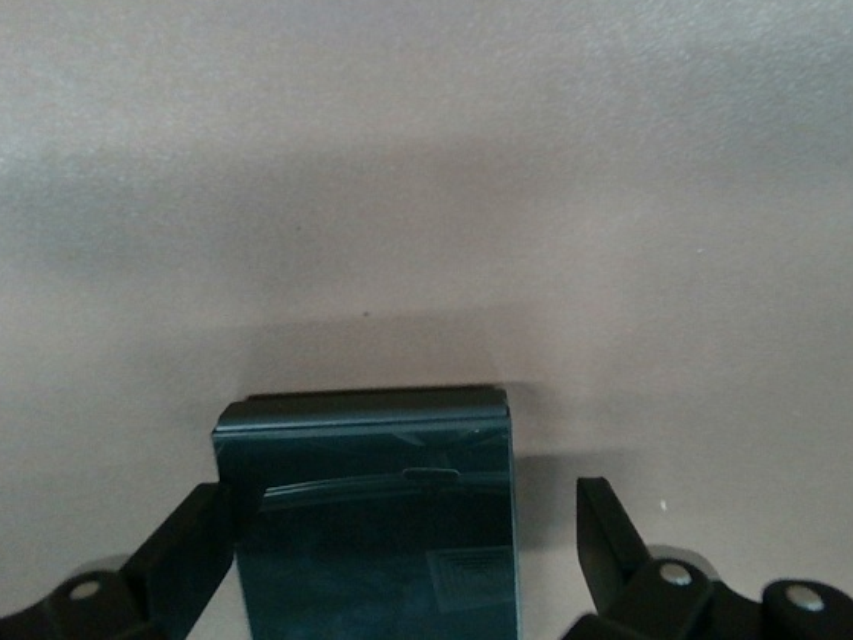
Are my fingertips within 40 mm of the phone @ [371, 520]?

yep

